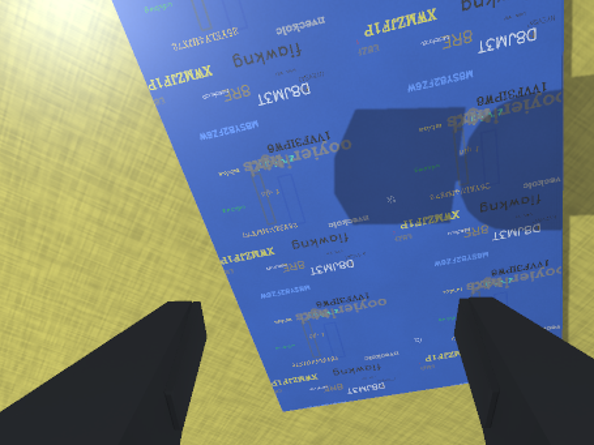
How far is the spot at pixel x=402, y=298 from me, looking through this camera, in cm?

Around 22.7 cm.

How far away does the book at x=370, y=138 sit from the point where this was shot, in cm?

Estimated at 19.0 cm.

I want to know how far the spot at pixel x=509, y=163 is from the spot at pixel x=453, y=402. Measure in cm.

They're about 14.5 cm apart.

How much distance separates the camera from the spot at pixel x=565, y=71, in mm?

Around 185 mm.

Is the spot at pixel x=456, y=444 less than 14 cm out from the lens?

No

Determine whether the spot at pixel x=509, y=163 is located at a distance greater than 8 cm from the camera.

Yes

